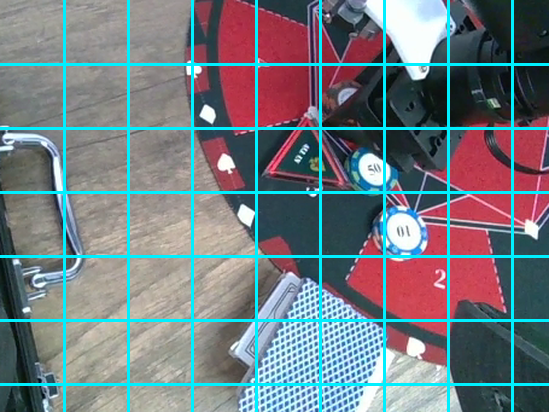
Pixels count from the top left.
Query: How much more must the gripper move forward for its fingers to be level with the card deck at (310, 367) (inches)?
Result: 5.1 in
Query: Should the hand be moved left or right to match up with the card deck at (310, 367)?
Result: Right
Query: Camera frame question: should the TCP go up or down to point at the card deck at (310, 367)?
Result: Down
